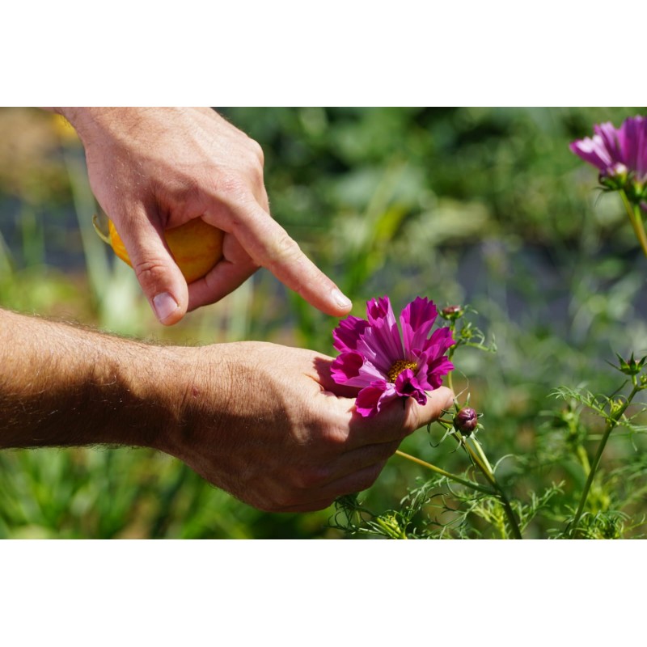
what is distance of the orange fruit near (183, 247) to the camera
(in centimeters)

71 cm

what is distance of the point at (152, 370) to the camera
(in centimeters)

64 cm

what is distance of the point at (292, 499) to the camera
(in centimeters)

64 cm

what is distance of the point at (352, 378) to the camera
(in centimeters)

60 cm

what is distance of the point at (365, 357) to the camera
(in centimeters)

60 cm

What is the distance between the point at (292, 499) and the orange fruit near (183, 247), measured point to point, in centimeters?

16 cm

